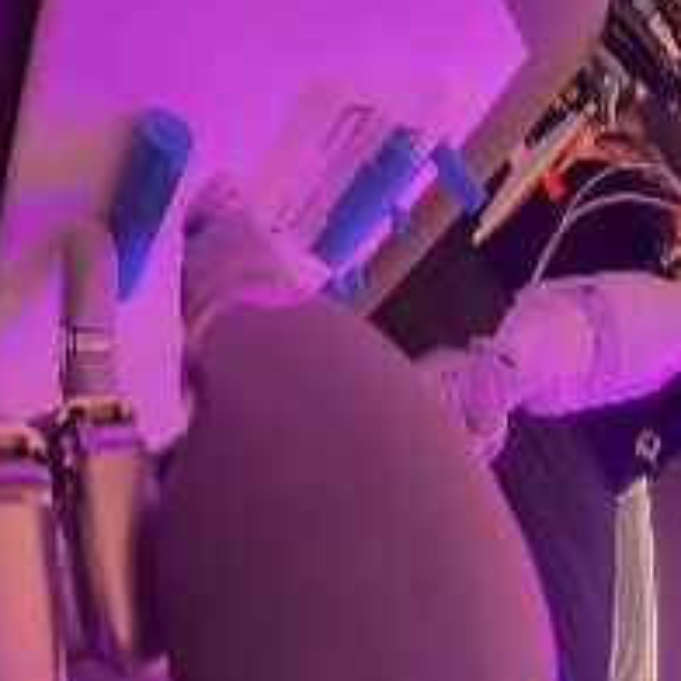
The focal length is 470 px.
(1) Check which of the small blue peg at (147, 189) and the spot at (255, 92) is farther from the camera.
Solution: the spot at (255, 92)
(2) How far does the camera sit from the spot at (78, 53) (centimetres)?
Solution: 7.9cm
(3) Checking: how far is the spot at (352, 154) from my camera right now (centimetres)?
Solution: 19.5cm
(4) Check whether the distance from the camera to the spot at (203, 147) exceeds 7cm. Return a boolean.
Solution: true
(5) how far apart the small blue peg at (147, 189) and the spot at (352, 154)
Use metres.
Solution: 0.108m
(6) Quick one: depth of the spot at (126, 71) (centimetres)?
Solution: 9.3cm
